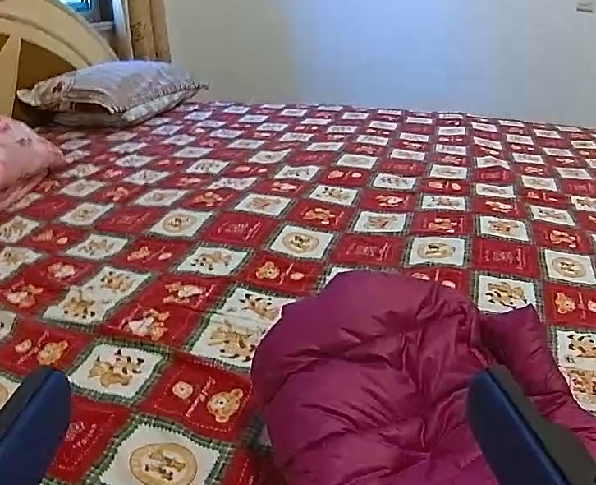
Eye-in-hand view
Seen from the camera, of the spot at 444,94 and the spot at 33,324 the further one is the spot at 444,94.
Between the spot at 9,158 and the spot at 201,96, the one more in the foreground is the spot at 9,158.
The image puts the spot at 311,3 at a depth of 2.29 meters.
